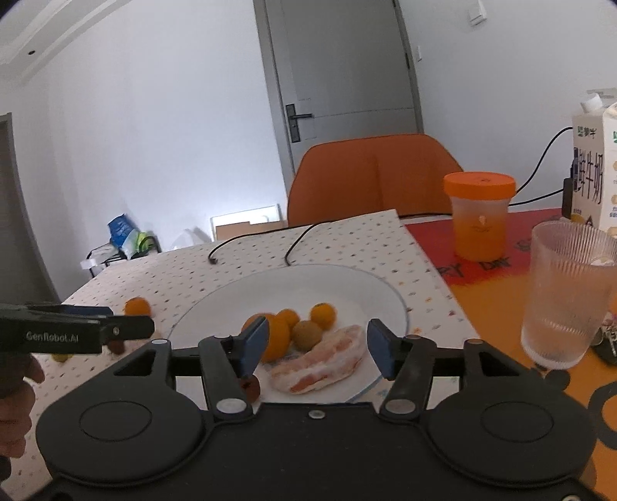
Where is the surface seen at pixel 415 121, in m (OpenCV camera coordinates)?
(0.597, -0.805, 1.542)

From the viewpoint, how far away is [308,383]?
0.19 m

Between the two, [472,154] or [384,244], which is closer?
[384,244]

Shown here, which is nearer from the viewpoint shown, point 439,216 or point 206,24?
point 439,216

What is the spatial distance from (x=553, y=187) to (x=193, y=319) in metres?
0.91

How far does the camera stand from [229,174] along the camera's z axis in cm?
170.0

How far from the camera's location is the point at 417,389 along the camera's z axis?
6.3cm

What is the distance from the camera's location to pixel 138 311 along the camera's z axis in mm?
315

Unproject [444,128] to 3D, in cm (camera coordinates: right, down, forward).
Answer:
(65.2, -64.6, 127.0)

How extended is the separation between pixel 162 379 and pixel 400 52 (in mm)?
1889

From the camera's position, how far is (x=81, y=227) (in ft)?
5.96

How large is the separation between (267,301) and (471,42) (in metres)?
1.16

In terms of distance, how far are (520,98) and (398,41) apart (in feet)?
3.56

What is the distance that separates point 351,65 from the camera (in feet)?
4.66

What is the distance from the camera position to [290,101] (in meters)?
1.51

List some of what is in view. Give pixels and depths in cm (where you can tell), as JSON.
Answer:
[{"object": "orange-lidded cup", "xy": [479, 219], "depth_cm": 31.6}, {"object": "small red fruit", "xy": [251, 387]}, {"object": "milk carton", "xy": [594, 165]}, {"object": "pomelo segment", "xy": [319, 364], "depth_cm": 19.7}, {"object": "ribbed glass", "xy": [567, 292]}, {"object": "white plate", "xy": [385, 292], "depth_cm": 24.9}]

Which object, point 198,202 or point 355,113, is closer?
point 355,113

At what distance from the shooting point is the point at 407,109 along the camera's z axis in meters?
1.51
